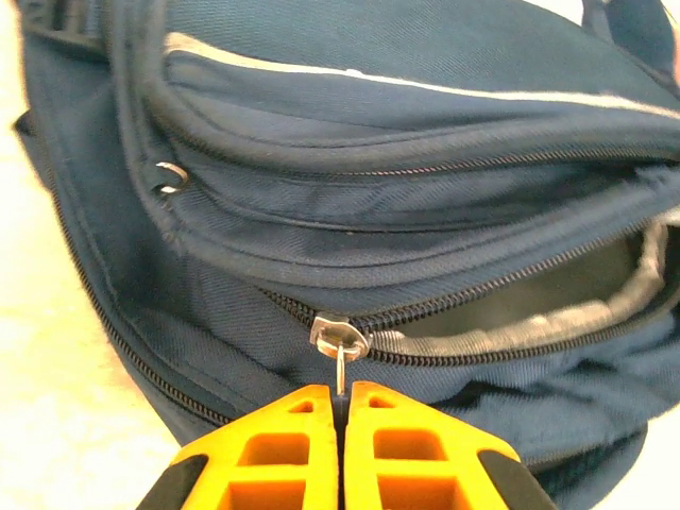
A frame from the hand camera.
Q1. Seen from the camera, which is farther off, the spot at (x=622, y=183) or the spot at (x=323, y=276)?
A1. Farther: the spot at (x=622, y=183)

Q2. Seen from the camera, which is farther off, the spot at (x=123, y=319) or the spot at (x=368, y=386)?
A2. Farther: the spot at (x=123, y=319)

Q3. Seen from the camera, which is farther off, the spot at (x=186, y=456) or the spot at (x=32, y=329)?
A3. Farther: the spot at (x=32, y=329)

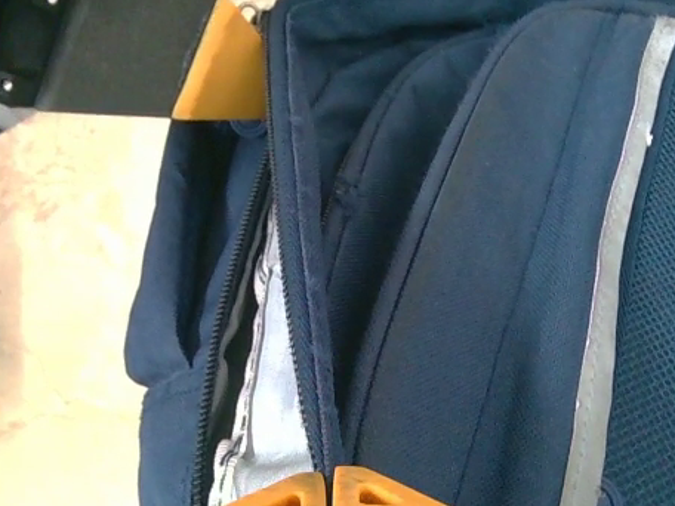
Q4. Seen from the camera, which is farther off, the spot at (x=638, y=218) or the spot at (x=634, y=409)?
A4. Farther: the spot at (x=638, y=218)

Q5. Seen from the camera, which is farther off, the spot at (x=58, y=391) or the spot at (x=524, y=111)?
A5. Farther: the spot at (x=58, y=391)

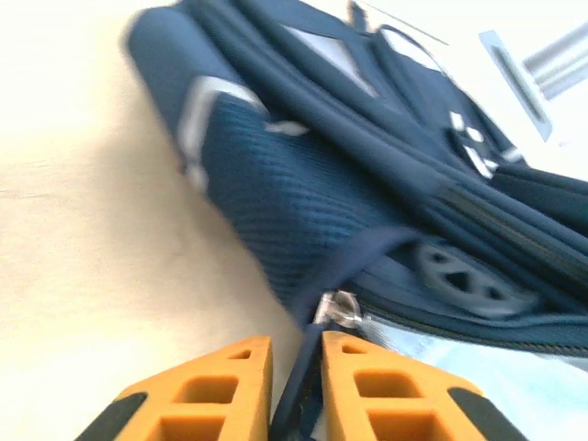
Q6. Seen from the camera, which is farther off, the spot at (x=354, y=259) or the spot at (x=453, y=182)?
A6. Farther: the spot at (x=453, y=182)

Q7. Seen from the camera, which is farther off, the spot at (x=261, y=388) or the spot at (x=378, y=299)?
A7. Farther: the spot at (x=378, y=299)

